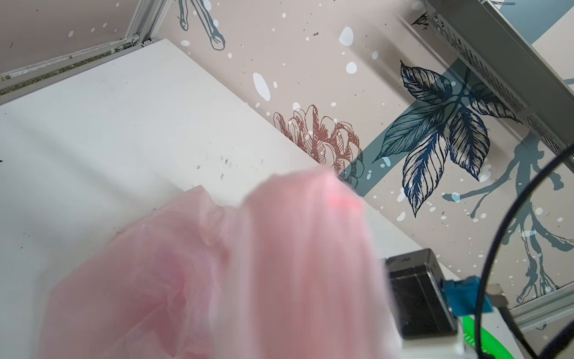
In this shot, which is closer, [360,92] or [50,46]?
[50,46]

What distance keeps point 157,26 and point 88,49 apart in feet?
0.52

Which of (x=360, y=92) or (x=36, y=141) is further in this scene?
(x=360, y=92)

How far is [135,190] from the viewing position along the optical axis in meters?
0.32

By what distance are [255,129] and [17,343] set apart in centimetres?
46.4

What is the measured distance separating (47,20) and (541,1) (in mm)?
809

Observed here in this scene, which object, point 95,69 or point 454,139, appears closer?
point 95,69

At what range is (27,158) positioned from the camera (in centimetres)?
25.7

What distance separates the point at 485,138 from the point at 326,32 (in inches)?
16.47

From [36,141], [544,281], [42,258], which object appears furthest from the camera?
[544,281]

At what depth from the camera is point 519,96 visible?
17.56 inches

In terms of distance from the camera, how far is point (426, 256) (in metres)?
0.16

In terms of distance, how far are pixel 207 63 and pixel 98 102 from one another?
0.30m

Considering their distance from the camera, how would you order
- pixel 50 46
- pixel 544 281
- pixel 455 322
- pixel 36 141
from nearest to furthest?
pixel 455 322 < pixel 36 141 < pixel 50 46 < pixel 544 281

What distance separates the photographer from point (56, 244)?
0.24m

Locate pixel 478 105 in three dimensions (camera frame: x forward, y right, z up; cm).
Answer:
(62.9, 40.4, 15.0)

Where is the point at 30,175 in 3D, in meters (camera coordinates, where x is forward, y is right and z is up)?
(0.250, -0.243, 0.003)

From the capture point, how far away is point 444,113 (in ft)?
2.10

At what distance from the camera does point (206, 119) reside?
0.50 m

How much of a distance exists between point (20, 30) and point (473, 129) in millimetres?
822

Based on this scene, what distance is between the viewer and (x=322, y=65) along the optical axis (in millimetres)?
602

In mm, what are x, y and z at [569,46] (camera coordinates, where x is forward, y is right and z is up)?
(556, 526, 236)

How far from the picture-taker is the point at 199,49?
0.59m
